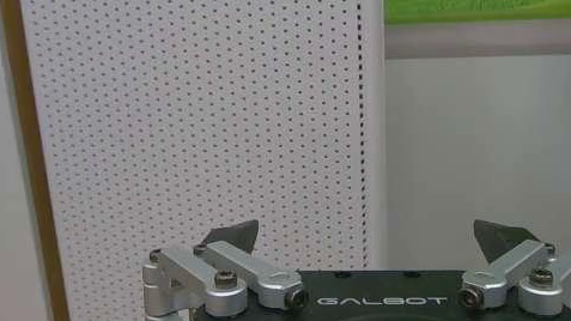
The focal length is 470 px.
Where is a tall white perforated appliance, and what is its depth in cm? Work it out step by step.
Location: (198, 67)
Opposite edges: (40, 121), (384, 92)
Size in pixels = √((384 − 40)² + (121 − 92)²) = 345 px
Real size ≈ 54.6 cm
Distance from the camera = focal length × real size ÷ size in pixels = 470 × 54.6 ÷ 345 = 74.4 cm
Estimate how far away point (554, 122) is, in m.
1.157
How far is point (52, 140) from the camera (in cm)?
75.3
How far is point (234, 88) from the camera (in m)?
0.693
